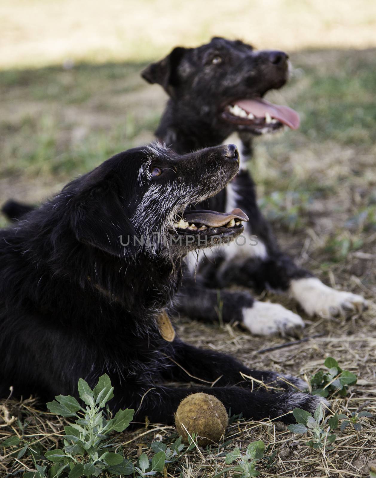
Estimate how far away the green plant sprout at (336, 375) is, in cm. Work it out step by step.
Endpoints: (337, 361), (312, 393)
Actual size ≈ 19.9 cm
Size in pixels = sqrt((337 - 312)^2 + (393 - 361)^2) = 41 px
Focal length ≈ 500 px
Distance = focal length * actual size / size in pixels = 500 * 19.9 / 41 = 242.7 cm
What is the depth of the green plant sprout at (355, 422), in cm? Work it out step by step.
Endpoints: (338, 418), (372, 415)
Actual size ≈ 15.1 cm
Size in pixels = sqrt((372 - 338)^2 + (418 - 415)^2) = 34 px
Distance = focal length * actual size / size in pixels = 500 * 15.1 / 34 = 222.1 cm
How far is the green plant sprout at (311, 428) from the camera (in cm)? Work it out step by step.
Endpoints: (287, 426), (337, 426)
Actual size ≈ 20.6 cm
Size in pixels = 337 - 287 = 50 px
Distance = focal length * actual size / size in pixels = 500 * 20.6 / 50 = 206.0 cm
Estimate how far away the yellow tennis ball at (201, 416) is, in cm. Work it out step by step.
Endpoints: (174, 419), (228, 419)
Actual size ≈ 23.2 cm
Size in pixels = 228 - 174 = 54 px
Distance = focal length * actual size / size in pixels = 500 * 23.2 / 54 = 214.8 cm
